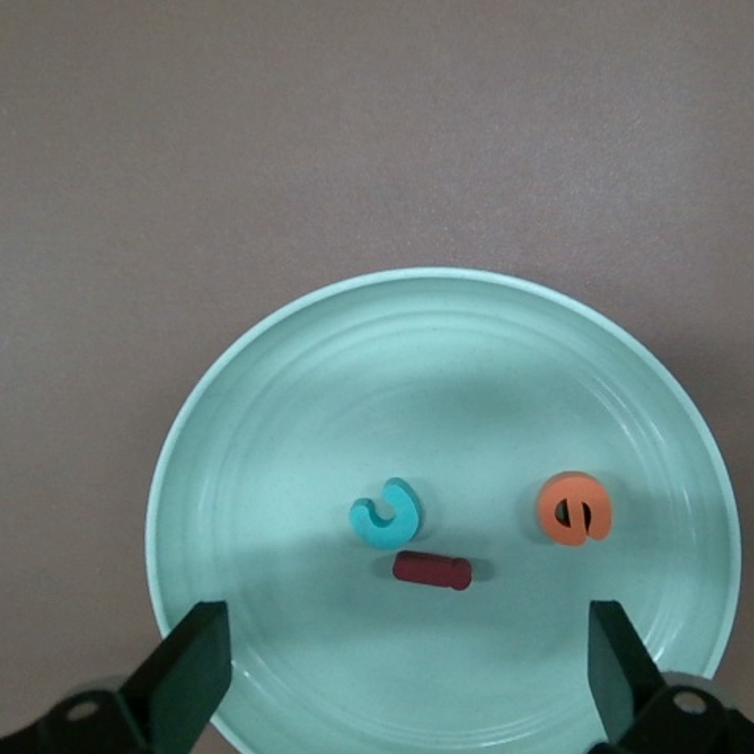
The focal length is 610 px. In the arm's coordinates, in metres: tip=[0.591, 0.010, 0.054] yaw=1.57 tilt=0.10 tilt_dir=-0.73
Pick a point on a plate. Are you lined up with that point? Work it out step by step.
Plate: pixel (470, 385)
Going straight down, the gripper lands at: (432, 527)
Gap right in the picture ≈ 0.015 m
Gap up in the picture ≈ 0.052 m
Picture right, in the arm's axes = (cos(yaw), sin(yaw)) = (cos(1.57), sin(1.57)) = (0.001, 1.000)
Picture up, in the arm's axes = (-sin(yaw), cos(yaw)) = (-1.000, 0.001)
Move = gap right · picture right + gap up · picture up = 0.015 · (0.001, 1.000) + 0.052 · (-1.000, 0.001) = (-0.052, 0.015) m
Goal = tip + move = (0.591, 0.010) + (-0.052, 0.015) = (0.539, 0.025) m
Length of the move = √((-0.052)² + 0.015²) = 0.054 m
Lined up (within 0.02 m)? 0.054 ≥ 0.02, so no
